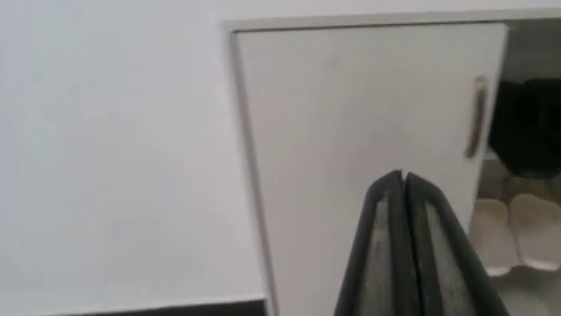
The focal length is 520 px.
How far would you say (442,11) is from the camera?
44.4 centimetres

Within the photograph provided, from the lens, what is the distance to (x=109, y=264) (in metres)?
1.019

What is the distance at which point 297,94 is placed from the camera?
1.608ft

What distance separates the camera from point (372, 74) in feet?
1.567

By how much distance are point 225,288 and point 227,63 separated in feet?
2.261

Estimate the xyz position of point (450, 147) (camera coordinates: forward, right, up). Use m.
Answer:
(0.525, 0.175, 0.011)

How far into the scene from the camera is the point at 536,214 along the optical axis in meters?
0.789

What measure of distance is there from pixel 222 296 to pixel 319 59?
723 mm

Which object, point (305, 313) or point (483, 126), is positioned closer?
point (483, 126)

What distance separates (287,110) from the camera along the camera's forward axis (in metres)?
0.499

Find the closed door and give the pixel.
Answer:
(357,190)

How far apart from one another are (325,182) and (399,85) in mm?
130

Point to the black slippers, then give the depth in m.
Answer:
[553,122], 0.644 m

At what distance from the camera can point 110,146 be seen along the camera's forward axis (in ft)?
2.846

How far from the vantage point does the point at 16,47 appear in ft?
2.561

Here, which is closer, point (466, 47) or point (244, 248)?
point (466, 47)

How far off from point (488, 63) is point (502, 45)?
0.064ft

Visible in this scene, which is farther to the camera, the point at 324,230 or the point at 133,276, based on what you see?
the point at 133,276

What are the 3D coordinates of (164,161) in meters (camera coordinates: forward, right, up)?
(0.882, -0.182, -0.009)
